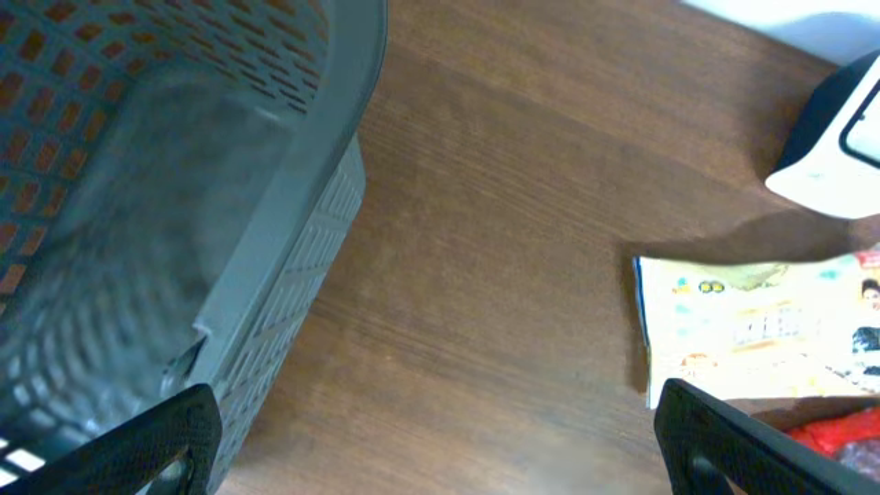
Horizontal move in the image needed to bring the yellow snack packet at (x=756, y=330) to the grey perforated basket at (x=138, y=206): left.
The position of the yellow snack packet at (x=756, y=330), relative to the white scanner at (x=839, y=151) in the camera's left/right, up/down and forward/back directions, is 4.9 centimeters left, 15.0 centimeters down and 2.6 centimeters forward.
Along the image's vertical axis, the yellow snack packet at (x=756, y=330) is displaced from the grey perforated basket at (x=138, y=206) in this direction: down.
